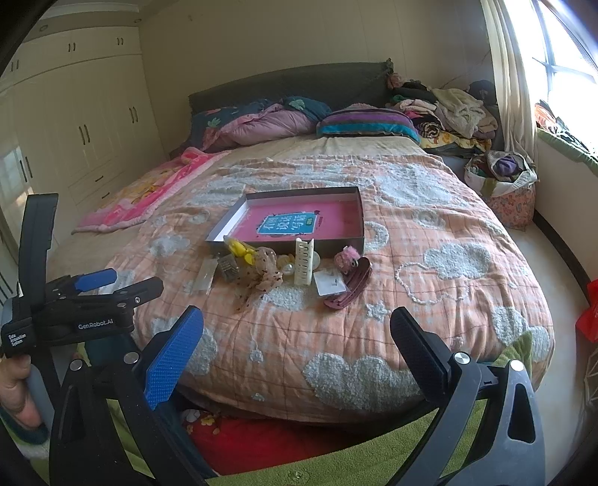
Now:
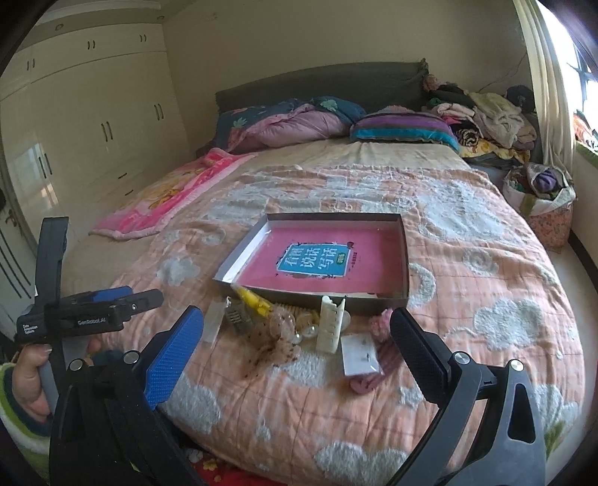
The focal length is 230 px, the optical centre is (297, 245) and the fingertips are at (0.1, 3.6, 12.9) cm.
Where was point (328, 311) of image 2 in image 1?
[301, 248]
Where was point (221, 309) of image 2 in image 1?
[213, 263]
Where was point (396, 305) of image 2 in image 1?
[355, 244]
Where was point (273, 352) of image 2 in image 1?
[260, 283]
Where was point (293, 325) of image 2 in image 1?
[275, 260]
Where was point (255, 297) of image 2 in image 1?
[242, 245]
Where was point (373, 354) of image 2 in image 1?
[340, 280]
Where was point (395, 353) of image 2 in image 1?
[358, 280]
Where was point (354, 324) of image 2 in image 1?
[324, 264]
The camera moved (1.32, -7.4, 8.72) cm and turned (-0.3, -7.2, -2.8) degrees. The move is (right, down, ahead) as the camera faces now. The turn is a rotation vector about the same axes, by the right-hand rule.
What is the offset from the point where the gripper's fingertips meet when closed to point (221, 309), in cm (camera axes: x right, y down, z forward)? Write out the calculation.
Match in image 1: (213, 263)
Lens distortion: too large to triangulate
Estimated depth ≈ 33.6 cm
Right of the camera ≈ -11.9 cm
Down from the camera ≈ 10.1 cm
Offset = (right, down, depth) - fingertips = (-11.9, 10.1, 33.6) - (0.1, 3.6, 12.9) = (-12.0, 6.5, 20.7) cm
Between the fingers? no
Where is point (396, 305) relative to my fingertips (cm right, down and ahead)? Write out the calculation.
Match in image 1: (355, 244)
Lens distortion: too large to triangulate
Estimated depth ≈ 26.8 cm
Right of the camera ≈ 12.7 cm
Down from the camera ≈ 7.7 cm
Offset = (right, down, depth) - fingertips = (12.7, 7.7, 26.8) - (0.1, 3.6, 12.9) = (12.6, 4.1, 13.9) cm
Between the fingers? no
